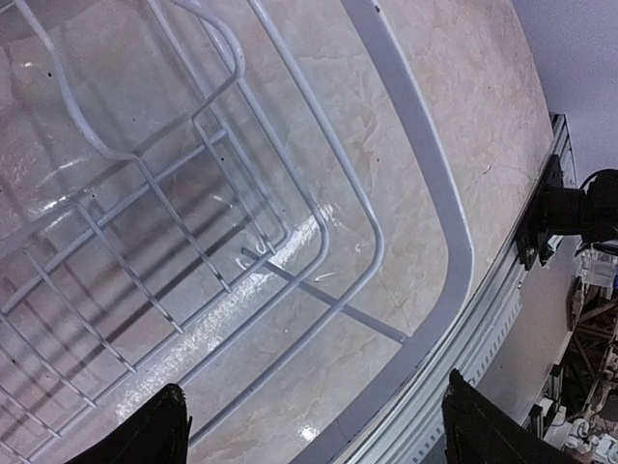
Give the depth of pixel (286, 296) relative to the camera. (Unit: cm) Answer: I'd say 20.6 cm.
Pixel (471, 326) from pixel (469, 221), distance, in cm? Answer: Around 12.0 cm.
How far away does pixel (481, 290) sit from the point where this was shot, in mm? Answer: I'd estimate 343 mm.
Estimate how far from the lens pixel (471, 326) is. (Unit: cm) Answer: Around 34.0 cm.
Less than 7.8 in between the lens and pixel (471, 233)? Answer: no
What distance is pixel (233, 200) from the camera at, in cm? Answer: Approximately 18.0 cm.
